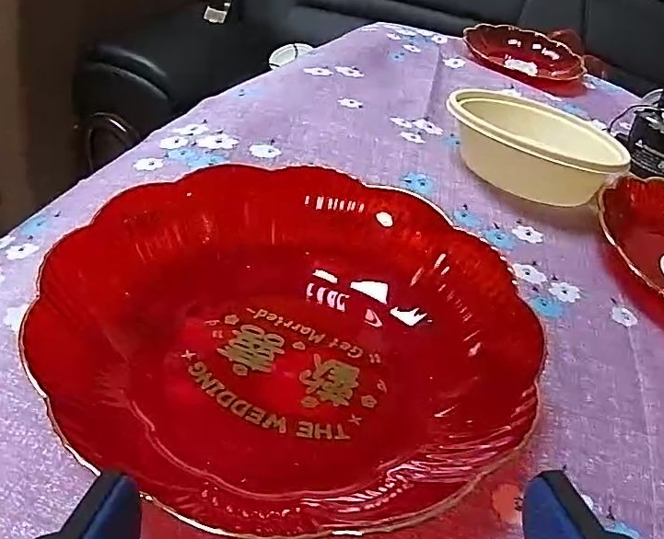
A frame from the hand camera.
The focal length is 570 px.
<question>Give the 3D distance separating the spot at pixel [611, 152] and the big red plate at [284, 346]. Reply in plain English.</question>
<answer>The big red plate at [284, 346] lies at a distance from the spot at pixel [611, 152] of about 31.0 centimeters.</answer>
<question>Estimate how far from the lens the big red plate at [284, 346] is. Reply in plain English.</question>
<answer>Looking through the camera, the big red plate at [284, 346] is about 25.4 centimeters away.</answer>
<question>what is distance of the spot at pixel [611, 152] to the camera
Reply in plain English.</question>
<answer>The camera sees the spot at pixel [611, 152] at a depth of 40.1 centimeters.</answer>
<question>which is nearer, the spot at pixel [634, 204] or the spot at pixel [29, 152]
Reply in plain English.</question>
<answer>Of the spot at pixel [29, 152] and the spot at pixel [634, 204], the one nearer the lens is the spot at pixel [634, 204].</answer>
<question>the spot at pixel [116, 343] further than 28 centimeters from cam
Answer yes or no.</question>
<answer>no</answer>
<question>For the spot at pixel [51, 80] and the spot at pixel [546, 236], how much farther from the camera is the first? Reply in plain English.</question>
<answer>From the viewpoint, the spot at pixel [51, 80] is farther than the spot at pixel [546, 236] by approximately 84.0 centimeters.</answer>
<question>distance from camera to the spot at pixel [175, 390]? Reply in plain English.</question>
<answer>The distance from the camera to the spot at pixel [175, 390] is 22.7 centimeters.</answer>
